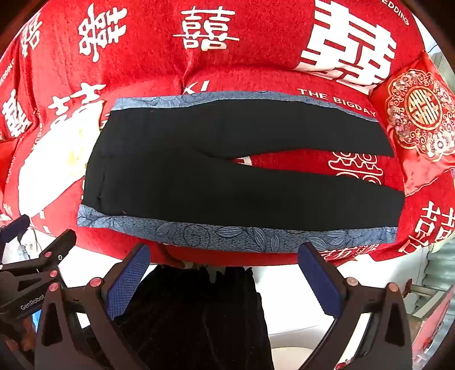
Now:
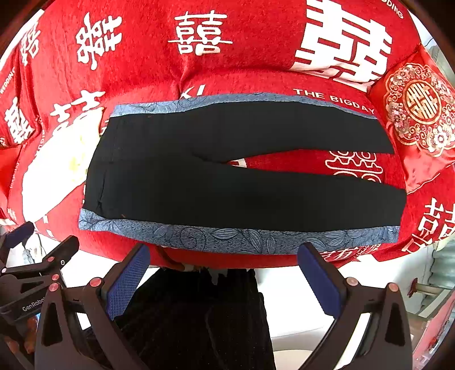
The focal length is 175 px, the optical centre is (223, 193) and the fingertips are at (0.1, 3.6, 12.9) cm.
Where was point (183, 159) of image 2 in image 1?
[187, 155]
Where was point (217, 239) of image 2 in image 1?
[222, 237]
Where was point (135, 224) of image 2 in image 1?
[137, 221]
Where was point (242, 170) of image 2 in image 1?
[247, 168]
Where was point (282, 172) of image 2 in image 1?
[286, 172]
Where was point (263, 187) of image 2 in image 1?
[268, 186]
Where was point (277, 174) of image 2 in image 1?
[282, 173]
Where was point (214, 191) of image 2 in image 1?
[218, 188]
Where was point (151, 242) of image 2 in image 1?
[153, 239]
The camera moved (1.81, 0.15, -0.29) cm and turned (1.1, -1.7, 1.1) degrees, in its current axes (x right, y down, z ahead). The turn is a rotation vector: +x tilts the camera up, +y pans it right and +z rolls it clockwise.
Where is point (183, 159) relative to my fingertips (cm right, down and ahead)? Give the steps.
Match in image 1: (187, 155)
Lens distortion: small
Corrected for the turn = (187, 155) rotated by (-1.1, 1.7, -1.1) degrees = (192, 159)
Parallax in x = 192 - 183 = 9 px, too small to triangulate
Depth by eye: about 34.7 cm
Right of the camera: about -8.0 cm
Down from the camera: about -7.0 cm
Offset = (right, down, depth) - fingertips = (-8.0, -7.0, 34.7) - (0.1, 3.6, 12.9) = (-8.1, -10.6, 21.8) cm
Between the fingers? no
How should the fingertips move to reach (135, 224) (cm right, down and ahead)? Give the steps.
Match in image 1: (137, 221)
Lens distortion: too large to triangulate
Depth by eye: about 31.6 cm
Right of the camera: about -17.5 cm
Down from the camera: about 6.1 cm
Offset = (right, down, depth) - fingertips = (-17.5, 6.1, 31.6) - (0.1, 3.6, 12.9) = (-17.6, 2.5, 18.7) cm
Between the fingers? no
